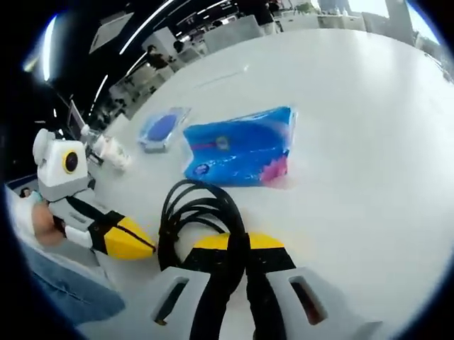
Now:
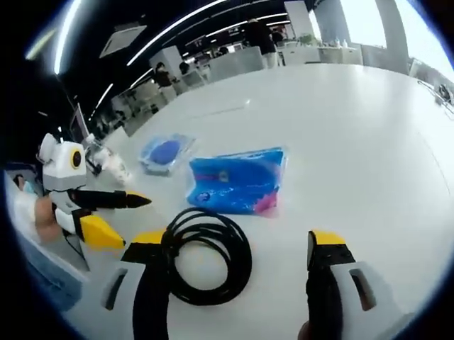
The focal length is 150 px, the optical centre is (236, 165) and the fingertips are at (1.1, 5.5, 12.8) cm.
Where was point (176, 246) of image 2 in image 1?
[175, 231]
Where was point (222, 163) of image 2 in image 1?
[220, 129]
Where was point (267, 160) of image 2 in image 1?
[273, 119]
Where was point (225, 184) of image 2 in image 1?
[225, 152]
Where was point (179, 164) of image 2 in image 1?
[175, 137]
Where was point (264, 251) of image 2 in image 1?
[273, 230]
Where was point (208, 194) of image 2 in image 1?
[207, 165]
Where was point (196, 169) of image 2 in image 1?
[191, 138]
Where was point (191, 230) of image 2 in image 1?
[188, 209]
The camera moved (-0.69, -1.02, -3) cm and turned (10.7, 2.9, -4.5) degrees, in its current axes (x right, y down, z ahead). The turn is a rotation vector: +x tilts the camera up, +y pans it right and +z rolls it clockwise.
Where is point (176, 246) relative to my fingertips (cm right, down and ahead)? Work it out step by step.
In image 1: (175, 231)
Lens distortion: significant, but it mostly cancels in the depth
Corrected for the turn = (175, 231) rotated by (-10.7, -2.9, 4.5) degrees = (152, 264)
Shift in x = 152 - 176 = -24 px
Pixels from centre = 152 - 236 = -84 px
Depth = (focal length · move right - pixels from centre · move ahead) / shift = (150 · (-0.69) - (-84) · (-3)) / (-24) = (-103.5 - 252) / (-24) = -355.5 / (-24) = 14.8 cm
Right of the camera ≈ -7.0 cm
Down from the camera ≈ 9.7 cm
From the fingertips = (right, down, depth) - fingertips = (-7.0, 9.7, 14.8) - (1.1, 5.5, 12.8) = (-8.1, 4.2, 2.0) cm
Between the fingers? no
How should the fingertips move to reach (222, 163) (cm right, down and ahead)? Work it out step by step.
In image 1: (220, 129)
Lens distortion: small
Corrected for the turn = (220, 129) rotated by (-10.7, -2.9, 4.5) degrees = (215, 156)
Shift in x = 215 - 222 = -7 px, too small to triangulate
Estimated depth ≈ 20.5 cm
Right of the camera ≈ -1.9 cm
Down from the camera ≈ -0.1 cm
From the fingertips = (right, down, depth) - fingertips = (-1.9, -0.1, 20.5) - (1.1, 5.5, 12.8) = (-3.0, -5.6, 7.7) cm
Between the fingers? no
